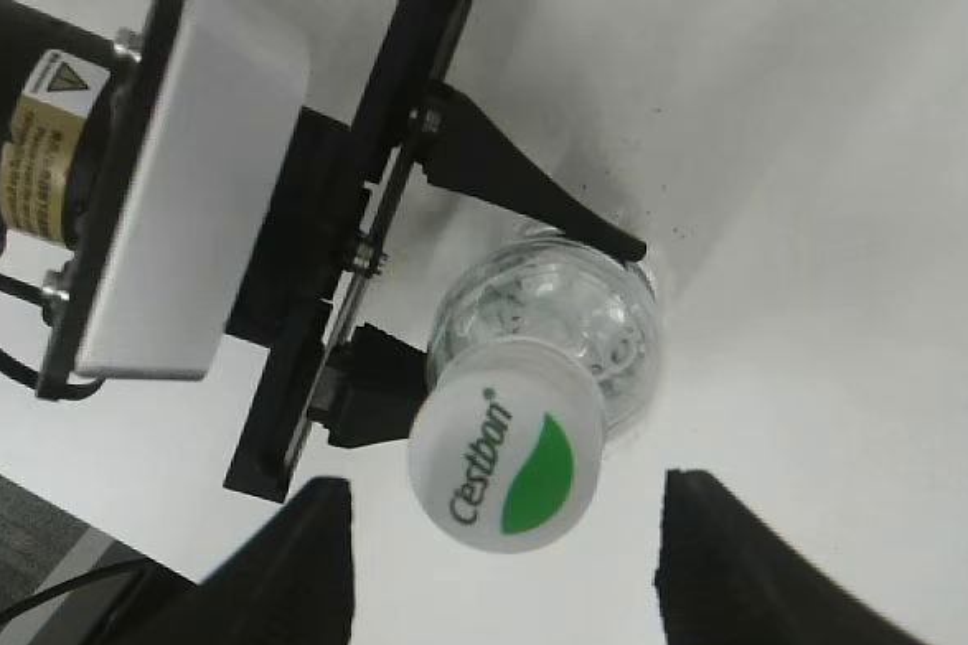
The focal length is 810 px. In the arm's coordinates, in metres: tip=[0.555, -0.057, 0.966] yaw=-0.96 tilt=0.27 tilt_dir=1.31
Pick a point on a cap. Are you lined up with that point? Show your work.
Cap: pixel (508, 467)
Going straight down, the gripper lands at: (517, 511)
Offset right in the picture ~ -0.002 m
Offset up in the picture ~ 0.008 m
Picture right, in the arm's axes = (cos(yaw), sin(yaw)) = (cos(-0.96), sin(-0.96)) = (0.574, -0.819)
Picture up, in the arm's axes = (-sin(yaw), cos(yaw)) = (0.819, 0.574)
Move = offset right * picture right + offset up * picture up = -0.002 * (0.574, -0.819) + 0.008 * (0.819, 0.574) = (0.005, 0.006) m
New position = tip + move = (0.555, -0.057) + (0.005, 0.006) = (0.560, -0.051) m
Length of the move = sqrt(0.005**2 + 0.006**2) = 0.008 m
Lined up (within 0.02 m)? 0.008 < 0.02, so yes
